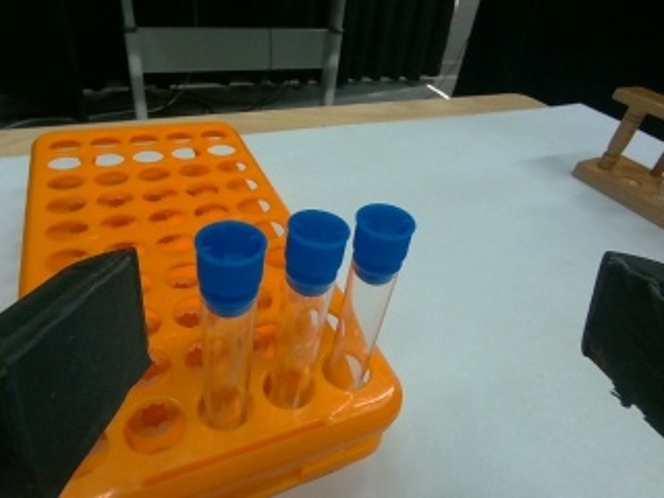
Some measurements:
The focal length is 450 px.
Q: Where would the blue-capped tube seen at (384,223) be in the camera's coordinate system (x right, y down, z forward)? Give x, y, z in centimetres.
A: 1.8, -0.8, 12.7
